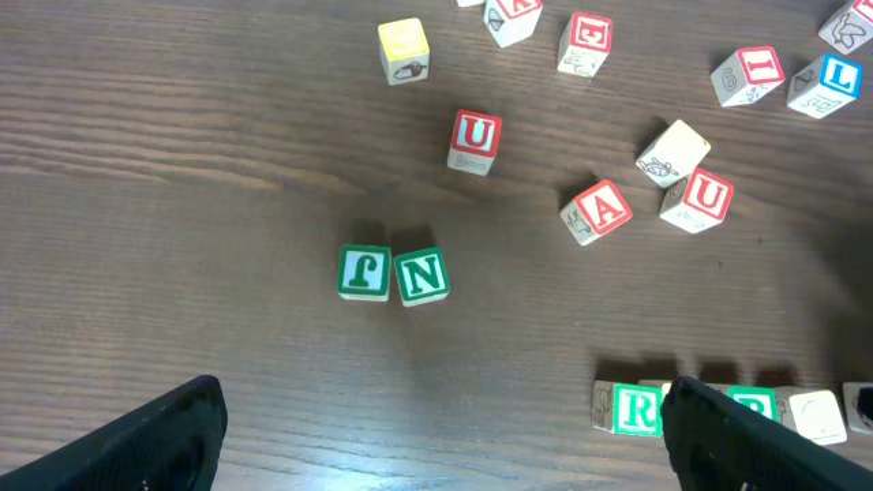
What's the grasp width for the green-lettered cube at (x=364, y=259) (m)?
Answer: 0.030 m
how wide the red-lettered cube at (x=595, y=213) is (m)?
Answer: 0.038 m
What distance separates the red-lettered cube at (x=595, y=213) from the green-lettered cube at (x=364, y=259) (m)?
Answer: 0.149 m
Guess how far the yellow block at (x=401, y=34) is from the lens. Report lengths in m.
Answer: 0.303 m
Along the viewing direction, how far away is the green-lettered cube at (x=364, y=259) (m)?
Answer: 0.268 m
Guess how far the red-lettered cube at (x=595, y=213) is from the lens. Report lengths in m.
Answer: 0.285 m
